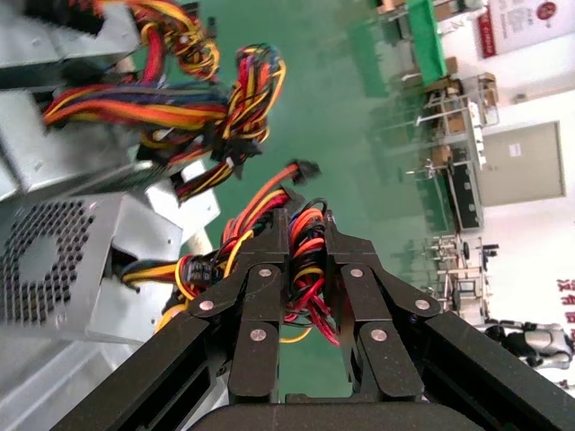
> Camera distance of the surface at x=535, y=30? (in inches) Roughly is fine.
about 177 in
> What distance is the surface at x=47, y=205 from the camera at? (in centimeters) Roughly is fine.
about 26 cm
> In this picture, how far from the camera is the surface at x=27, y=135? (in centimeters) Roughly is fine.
about 26 cm
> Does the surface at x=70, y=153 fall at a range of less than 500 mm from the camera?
yes
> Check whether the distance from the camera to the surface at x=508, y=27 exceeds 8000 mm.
no
